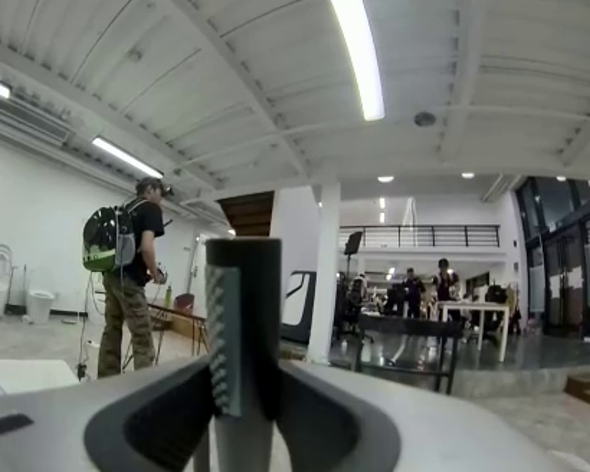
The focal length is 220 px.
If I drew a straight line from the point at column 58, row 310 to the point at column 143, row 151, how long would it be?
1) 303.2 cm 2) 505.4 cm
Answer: 1
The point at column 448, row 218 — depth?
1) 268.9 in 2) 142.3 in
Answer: 1
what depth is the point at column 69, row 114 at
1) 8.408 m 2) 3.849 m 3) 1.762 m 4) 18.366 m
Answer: 3
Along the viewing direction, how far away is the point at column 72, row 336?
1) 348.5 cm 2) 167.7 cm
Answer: 2
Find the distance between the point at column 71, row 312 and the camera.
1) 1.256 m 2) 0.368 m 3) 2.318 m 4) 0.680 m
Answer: 3
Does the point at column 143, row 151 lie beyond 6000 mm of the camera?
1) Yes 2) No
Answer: 2
